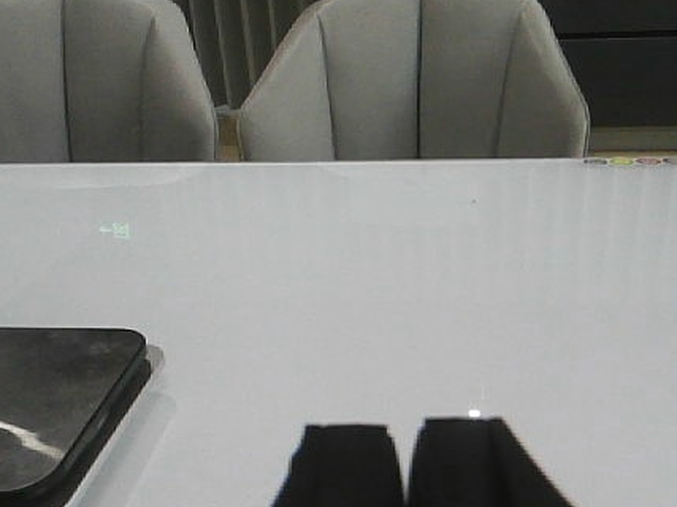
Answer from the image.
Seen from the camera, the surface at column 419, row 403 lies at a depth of 18in.
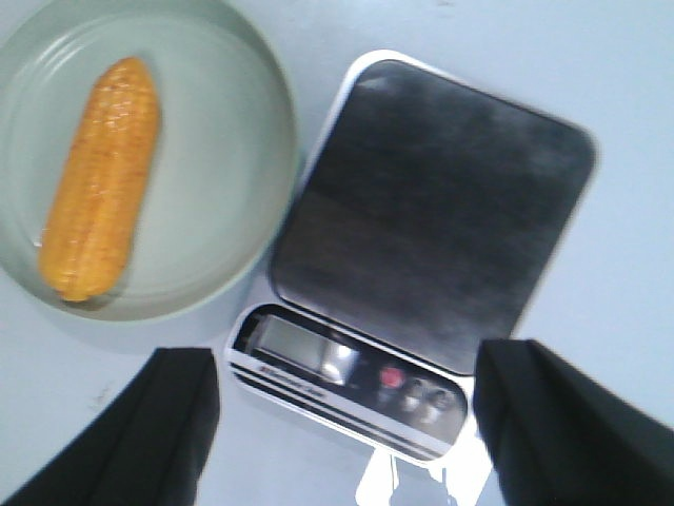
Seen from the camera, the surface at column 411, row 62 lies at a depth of 11in.
